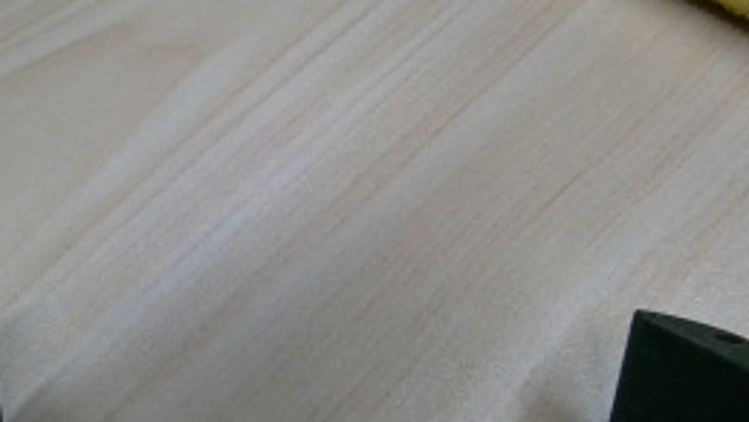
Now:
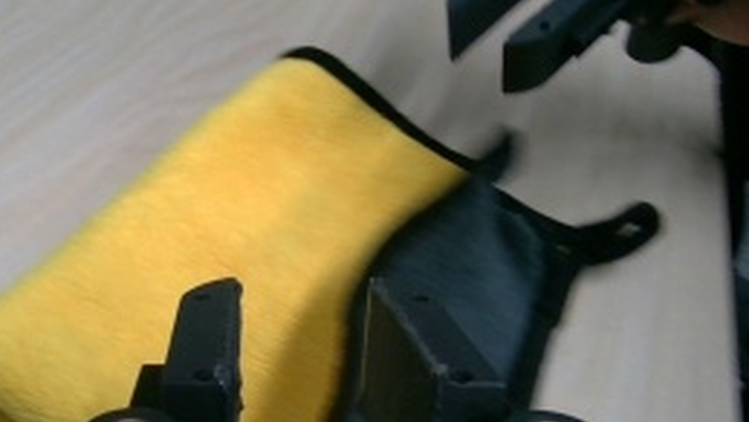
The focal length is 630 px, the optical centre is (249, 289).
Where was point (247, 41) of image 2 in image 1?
out of view
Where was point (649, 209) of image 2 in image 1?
out of view
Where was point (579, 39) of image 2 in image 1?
moved
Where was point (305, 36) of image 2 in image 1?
out of view
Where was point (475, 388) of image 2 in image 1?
on the gripper
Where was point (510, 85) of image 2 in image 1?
moved
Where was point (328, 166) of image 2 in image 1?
out of view
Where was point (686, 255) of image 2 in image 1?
out of view
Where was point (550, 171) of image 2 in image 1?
out of view
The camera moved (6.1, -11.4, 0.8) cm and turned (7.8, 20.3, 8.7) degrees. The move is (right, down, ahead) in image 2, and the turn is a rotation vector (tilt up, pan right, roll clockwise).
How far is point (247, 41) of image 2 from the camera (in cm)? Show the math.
In image 1: out of view, so can't triangulate
Depth: about 30.8 cm
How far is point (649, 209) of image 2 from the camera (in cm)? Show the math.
In image 1: out of view, so can't triangulate
Depth: about 28.7 cm
